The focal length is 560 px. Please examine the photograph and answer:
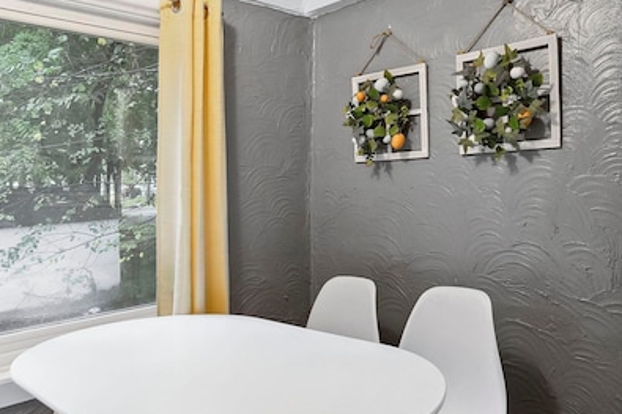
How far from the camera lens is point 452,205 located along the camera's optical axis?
222cm

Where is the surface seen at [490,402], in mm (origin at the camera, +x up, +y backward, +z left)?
(-617, -1779, -571)

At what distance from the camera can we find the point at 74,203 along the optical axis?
7.19 feet

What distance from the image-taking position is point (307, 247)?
281 centimetres

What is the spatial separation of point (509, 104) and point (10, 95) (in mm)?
1758

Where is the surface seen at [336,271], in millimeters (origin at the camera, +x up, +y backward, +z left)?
(-307, -2706, -124)

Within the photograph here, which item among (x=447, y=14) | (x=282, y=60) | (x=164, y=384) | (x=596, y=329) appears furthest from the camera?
(x=282, y=60)

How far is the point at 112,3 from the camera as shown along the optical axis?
83.9 inches

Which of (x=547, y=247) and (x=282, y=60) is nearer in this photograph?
(x=547, y=247)

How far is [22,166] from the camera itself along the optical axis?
2.05 metres

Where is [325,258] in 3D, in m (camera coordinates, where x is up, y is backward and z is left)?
(-0.25, -2.75, -0.07)

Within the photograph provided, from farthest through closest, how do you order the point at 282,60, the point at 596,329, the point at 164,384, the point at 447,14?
the point at 282,60, the point at 447,14, the point at 596,329, the point at 164,384

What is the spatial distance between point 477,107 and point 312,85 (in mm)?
1015

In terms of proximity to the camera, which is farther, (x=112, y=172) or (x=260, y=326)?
(x=112, y=172)

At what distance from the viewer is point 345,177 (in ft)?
8.67

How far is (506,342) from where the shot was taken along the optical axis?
6.84 feet

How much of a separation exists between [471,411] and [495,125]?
979 mm

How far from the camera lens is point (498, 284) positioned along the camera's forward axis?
6.85 ft

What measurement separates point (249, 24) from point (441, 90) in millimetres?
955

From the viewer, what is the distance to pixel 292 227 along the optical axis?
275 cm

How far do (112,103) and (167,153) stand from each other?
0.99 ft

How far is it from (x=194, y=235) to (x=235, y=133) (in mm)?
550

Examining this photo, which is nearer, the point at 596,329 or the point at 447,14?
the point at 596,329
